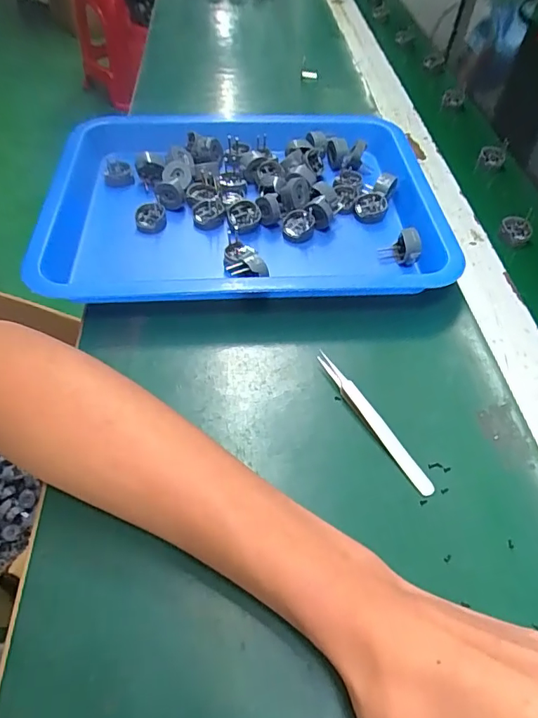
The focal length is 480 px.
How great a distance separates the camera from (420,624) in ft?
0.64

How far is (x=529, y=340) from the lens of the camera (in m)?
0.36

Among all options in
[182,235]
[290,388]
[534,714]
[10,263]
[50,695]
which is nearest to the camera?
[534,714]

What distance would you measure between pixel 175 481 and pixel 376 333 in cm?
19.7

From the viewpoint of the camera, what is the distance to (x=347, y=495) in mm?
279

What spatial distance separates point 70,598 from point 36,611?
0.02 m

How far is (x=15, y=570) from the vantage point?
1.914 feet

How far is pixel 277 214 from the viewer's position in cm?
43.2

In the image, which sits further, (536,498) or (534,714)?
(536,498)

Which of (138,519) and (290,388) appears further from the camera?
(290,388)

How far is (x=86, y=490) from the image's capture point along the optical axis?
249 mm

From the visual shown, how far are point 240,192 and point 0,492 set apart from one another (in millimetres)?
661

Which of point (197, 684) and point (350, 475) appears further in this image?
point (350, 475)

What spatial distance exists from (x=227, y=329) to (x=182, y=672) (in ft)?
0.72

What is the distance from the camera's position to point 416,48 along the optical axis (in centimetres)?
76.7

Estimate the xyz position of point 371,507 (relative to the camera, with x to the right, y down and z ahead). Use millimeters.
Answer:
(58, 85, 275)

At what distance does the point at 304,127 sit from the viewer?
0.50 metres

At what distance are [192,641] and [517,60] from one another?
143.6 centimetres

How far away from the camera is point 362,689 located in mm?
190

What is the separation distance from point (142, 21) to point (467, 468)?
2128 mm

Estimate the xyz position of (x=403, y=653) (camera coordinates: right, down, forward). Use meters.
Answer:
(0.052, 0.115, 0.188)

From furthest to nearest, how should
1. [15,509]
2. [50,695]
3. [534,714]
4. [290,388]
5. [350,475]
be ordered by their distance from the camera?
[15,509]
[290,388]
[350,475]
[50,695]
[534,714]

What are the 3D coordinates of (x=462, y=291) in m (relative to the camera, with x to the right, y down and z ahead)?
(0.157, -0.055, 0.392)
